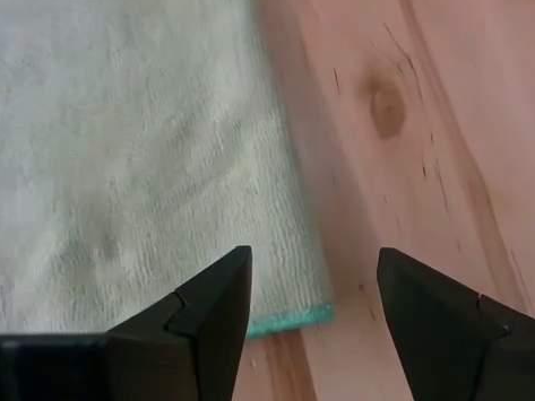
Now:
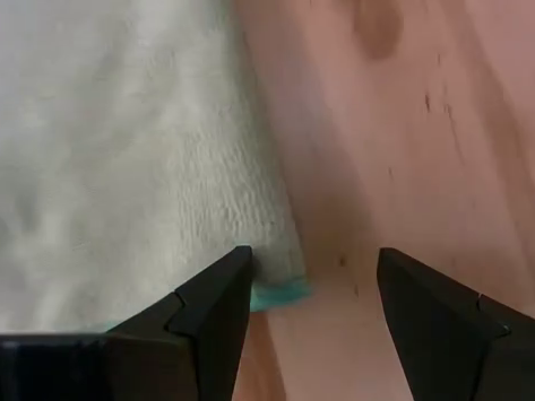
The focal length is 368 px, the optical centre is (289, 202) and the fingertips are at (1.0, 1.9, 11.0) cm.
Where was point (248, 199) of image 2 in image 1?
[294, 239]
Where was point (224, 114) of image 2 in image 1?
[278, 177]
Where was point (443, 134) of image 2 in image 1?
[436, 196]
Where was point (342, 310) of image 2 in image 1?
[362, 329]
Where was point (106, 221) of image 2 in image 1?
[176, 255]
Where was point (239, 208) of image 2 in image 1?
[286, 245]
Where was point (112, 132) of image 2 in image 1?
[183, 185]
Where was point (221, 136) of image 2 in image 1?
[275, 192]
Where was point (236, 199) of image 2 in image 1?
[285, 239]
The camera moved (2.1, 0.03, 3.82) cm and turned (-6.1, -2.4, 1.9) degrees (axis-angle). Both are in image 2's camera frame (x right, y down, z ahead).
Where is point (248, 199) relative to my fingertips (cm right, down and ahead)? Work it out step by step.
In image 1: (294, 239)
Lens distortion: small
Corrected for the turn = (294, 239) rotated by (6.1, 2.4, -1.9) degrees = (310, 199)
Disparity in x = 310 - 248 = 62 px
Pixels from centre = 310 - 289 = 21 px
Depth = (focal length * move right - pixels from centre * move ahead) / disparity = (368 * 2.1 - 21 * 3.82) / 62 = (772.8 - 80.22) / 62 = 692.58 / 62 = 11.2 cm
Right of the camera = (x - centre x) * depth / focal length = (248 - 289) * 11.2 / 368 = -1.2 cm
Down from the camera = (y - centre y) * depth / focal length = (199 - 202) * 11.2 / 368 = -0.1 cm
From the fingertips = (right, down, depth) - fingertips = (-1.2, -0.1, 11.2) - (1.0, 1.9, 11.0) = (-2.2, -2.0, 0.2) cm
Would closing now pinch that exact spot? maybe
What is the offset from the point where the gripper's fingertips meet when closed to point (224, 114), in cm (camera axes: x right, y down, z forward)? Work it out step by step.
In image 1: (278, 177)
Lens distortion: small
Corrected for the turn = (278, 177) rotated by (6.1, 2.4, -1.9) degrees = (292, 137)
Disparity in x = 292 - 224 = 68 px
Pixels from centre = 292 - 289 = 3 px
Depth = (focal length * move right - pixels from centre * move ahead) / disparity = (368 * 2.1 - 3 * 3.82) / 68 = (772.8 - 11.46) / 68 = 761.34 / 68 = 11.2 cm
Right of the camera = (x - centre x) * depth / focal length = (224 - 289) * 11.2 / 368 = -2.0 cm
Down from the camera = (y - centre y) * depth / focal length = (114 - 202) * 11.2 / 368 = -2.7 cm
From the fingertips = (right, down, depth) - fingertips = (-2.0, -2.7, 11.2) - (1.0, 1.9, 11.0) = (-3.0, -4.6, 0.2) cm
Would closing now pinch that exact spot? no
